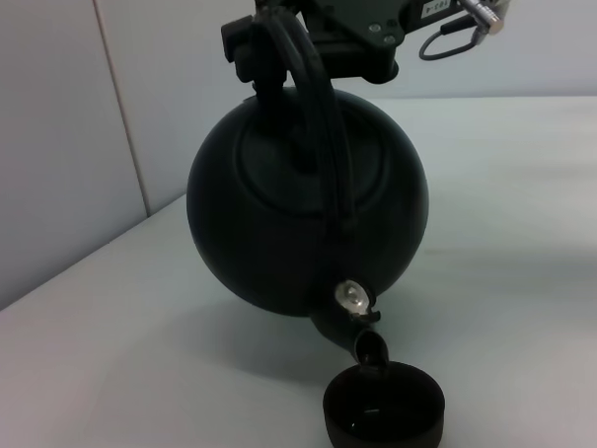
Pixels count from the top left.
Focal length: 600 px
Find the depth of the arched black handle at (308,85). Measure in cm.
about 23.3 centimetres
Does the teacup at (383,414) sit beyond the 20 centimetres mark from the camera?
yes
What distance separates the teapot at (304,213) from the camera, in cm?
about 26.5 centimetres
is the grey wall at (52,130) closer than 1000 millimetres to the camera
yes
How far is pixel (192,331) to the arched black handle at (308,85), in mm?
about 198 millimetres
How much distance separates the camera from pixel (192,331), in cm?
about 37.3 centimetres
